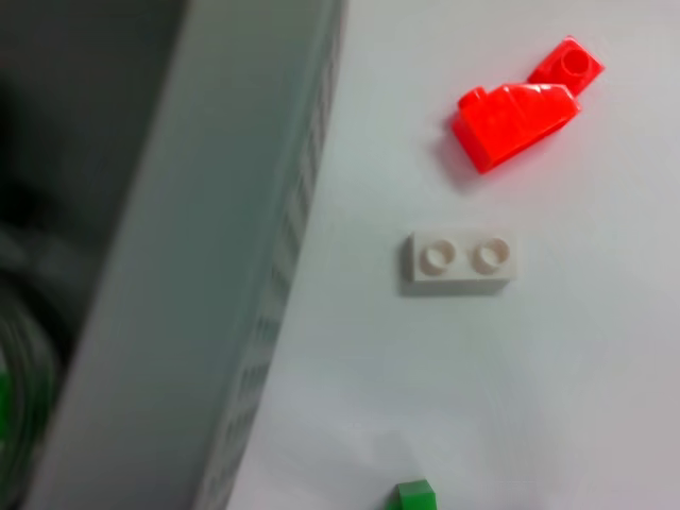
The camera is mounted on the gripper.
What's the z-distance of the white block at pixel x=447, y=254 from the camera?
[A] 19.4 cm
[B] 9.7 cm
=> A
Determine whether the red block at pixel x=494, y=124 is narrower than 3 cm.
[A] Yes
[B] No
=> A
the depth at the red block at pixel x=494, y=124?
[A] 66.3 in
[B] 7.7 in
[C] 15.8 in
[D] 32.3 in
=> B
